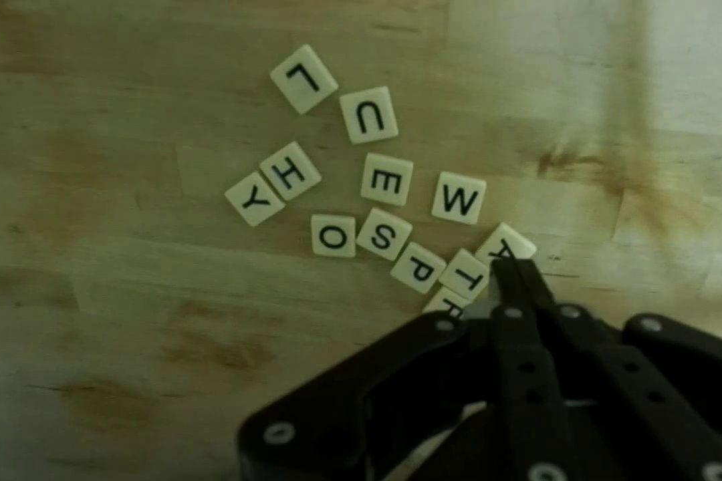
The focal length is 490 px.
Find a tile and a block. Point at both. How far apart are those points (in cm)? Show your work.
Tile: at (253, 198), depth ≈ 20.4 cm
Block: at (300, 75), depth ≈ 18.0 cm
Difference across the image ≈ 5.0 cm
Depth difference = 20.4 - 18.0 = 2.4 cm
Straight-line distance = √(difference across the image² + depth difference²) = √(5.0² + 2.4²) = 5.5 cm
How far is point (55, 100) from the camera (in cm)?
19.9
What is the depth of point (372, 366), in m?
0.10
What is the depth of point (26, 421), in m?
0.29
